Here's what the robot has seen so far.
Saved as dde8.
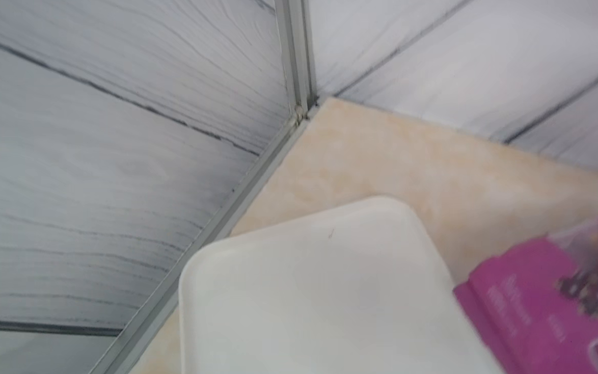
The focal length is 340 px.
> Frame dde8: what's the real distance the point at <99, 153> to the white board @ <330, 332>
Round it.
23 cm
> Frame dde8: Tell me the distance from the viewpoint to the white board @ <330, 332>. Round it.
26 cm
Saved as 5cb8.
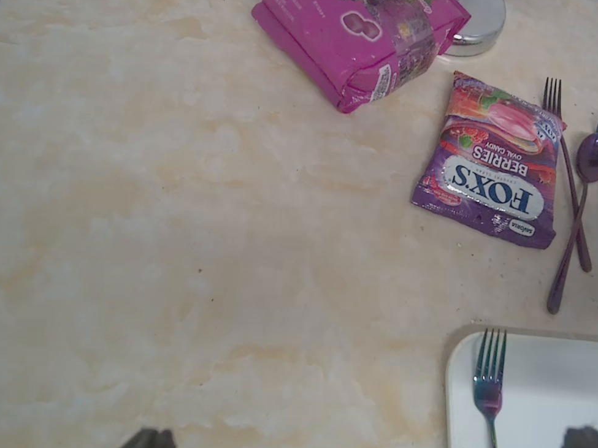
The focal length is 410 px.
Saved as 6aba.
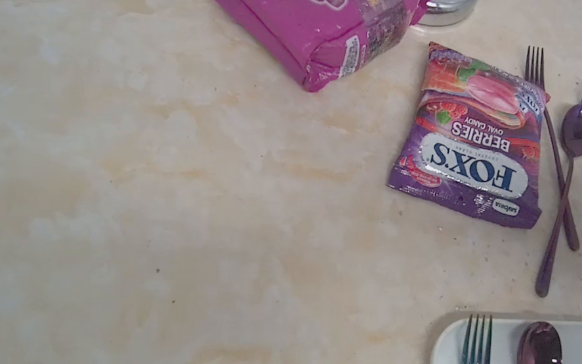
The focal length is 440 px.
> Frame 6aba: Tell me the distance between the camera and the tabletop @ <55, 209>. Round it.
31 cm
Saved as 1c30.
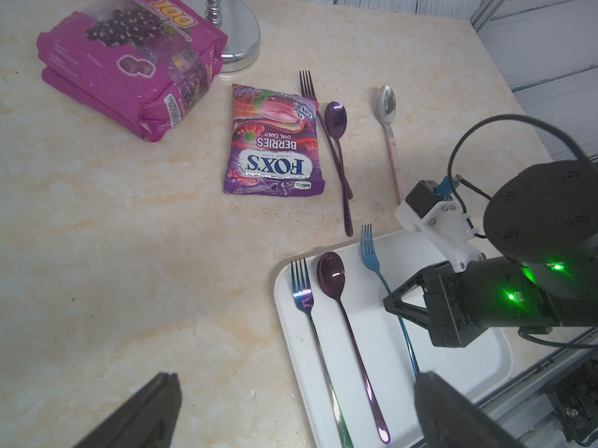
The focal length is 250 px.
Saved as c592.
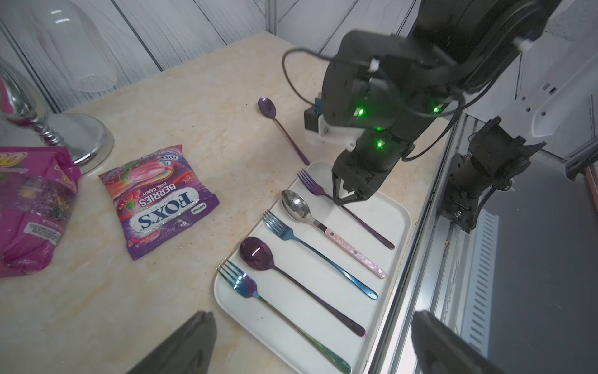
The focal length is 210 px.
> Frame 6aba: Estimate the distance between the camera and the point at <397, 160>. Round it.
35 cm
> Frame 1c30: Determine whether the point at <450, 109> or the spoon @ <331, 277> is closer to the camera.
the spoon @ <331, 277>
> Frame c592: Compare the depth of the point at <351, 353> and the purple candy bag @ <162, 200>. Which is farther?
the purple candy bag @ <162, 200>
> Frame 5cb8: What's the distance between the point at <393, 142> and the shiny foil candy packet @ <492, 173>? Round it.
9 cm
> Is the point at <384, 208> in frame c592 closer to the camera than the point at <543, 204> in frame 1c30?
no
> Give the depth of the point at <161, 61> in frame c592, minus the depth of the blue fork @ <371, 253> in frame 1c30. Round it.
19 cm
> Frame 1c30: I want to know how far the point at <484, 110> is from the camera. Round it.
57 cm
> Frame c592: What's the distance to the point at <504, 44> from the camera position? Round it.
15 cm
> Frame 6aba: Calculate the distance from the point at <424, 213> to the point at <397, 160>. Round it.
5 cm
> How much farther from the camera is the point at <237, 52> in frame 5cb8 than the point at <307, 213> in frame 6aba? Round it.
5 cm
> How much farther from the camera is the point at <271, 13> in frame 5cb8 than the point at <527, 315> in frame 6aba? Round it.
5 cm
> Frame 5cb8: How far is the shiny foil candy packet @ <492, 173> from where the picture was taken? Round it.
34 cm
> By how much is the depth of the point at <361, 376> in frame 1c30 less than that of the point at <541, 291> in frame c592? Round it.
6 cm
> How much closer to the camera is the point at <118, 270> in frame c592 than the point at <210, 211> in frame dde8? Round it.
15 cm
